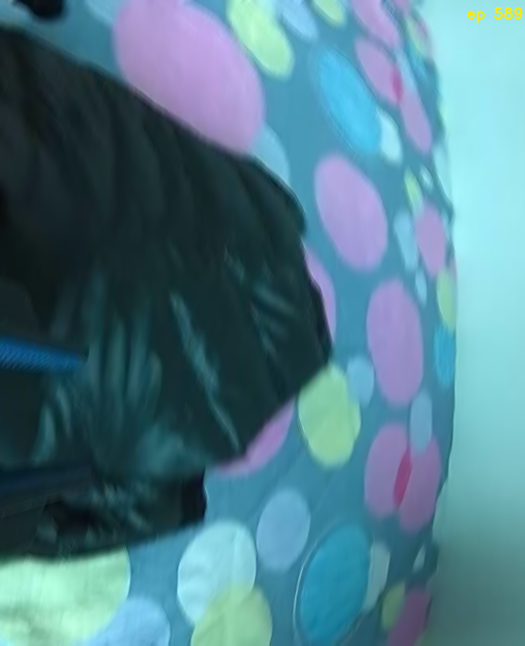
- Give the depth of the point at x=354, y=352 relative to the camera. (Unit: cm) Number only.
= 52.6
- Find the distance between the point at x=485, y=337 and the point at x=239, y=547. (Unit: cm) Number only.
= 57.5
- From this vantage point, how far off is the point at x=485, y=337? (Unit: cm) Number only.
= 76.3
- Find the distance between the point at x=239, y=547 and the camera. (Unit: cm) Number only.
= 36.9
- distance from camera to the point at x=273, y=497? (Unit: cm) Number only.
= 40.8
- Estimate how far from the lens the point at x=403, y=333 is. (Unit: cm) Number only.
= 61.8
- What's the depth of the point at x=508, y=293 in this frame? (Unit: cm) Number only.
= 75.3
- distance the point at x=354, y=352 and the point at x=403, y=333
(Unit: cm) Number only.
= 12.4
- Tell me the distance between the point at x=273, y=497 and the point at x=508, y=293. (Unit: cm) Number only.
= 56.5
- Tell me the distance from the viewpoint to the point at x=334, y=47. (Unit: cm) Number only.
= 59.2
